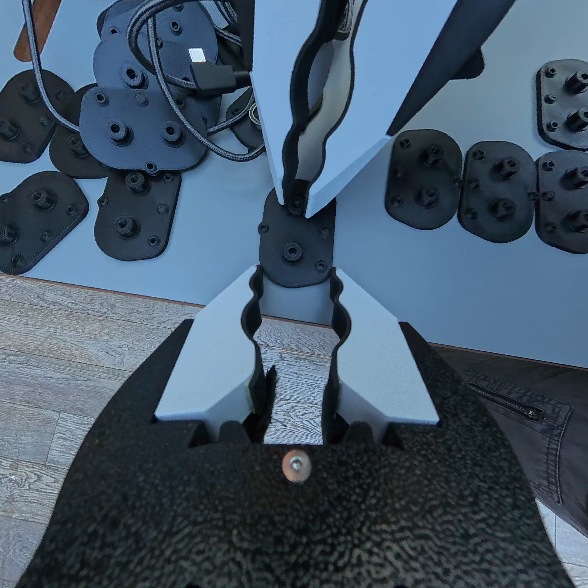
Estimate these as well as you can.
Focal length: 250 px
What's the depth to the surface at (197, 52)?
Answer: Close to 5.2 in.
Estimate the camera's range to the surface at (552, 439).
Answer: 9.2 in from the camera.
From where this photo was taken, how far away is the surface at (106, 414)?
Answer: It's roughly 2.4 in from the lens.
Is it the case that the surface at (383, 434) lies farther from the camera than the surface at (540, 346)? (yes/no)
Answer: No
